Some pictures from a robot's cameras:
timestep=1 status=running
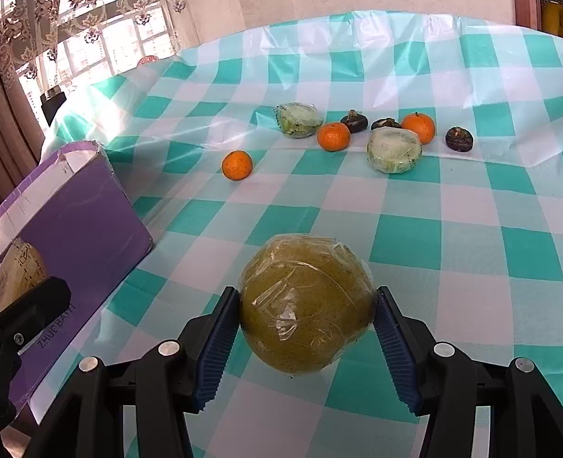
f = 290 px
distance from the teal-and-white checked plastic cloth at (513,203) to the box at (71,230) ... 16.3 inches
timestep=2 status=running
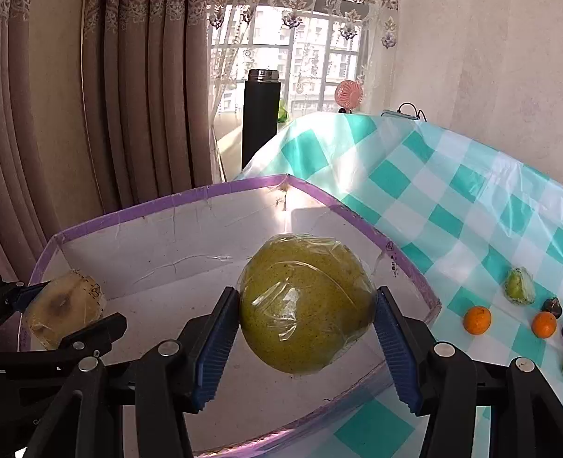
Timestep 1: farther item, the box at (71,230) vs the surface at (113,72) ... The surface at (113,72)
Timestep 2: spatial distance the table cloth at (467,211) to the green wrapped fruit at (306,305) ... 17.5 inches
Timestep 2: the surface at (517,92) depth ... 25.6 inches
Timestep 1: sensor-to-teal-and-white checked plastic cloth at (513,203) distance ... 8.3 inches
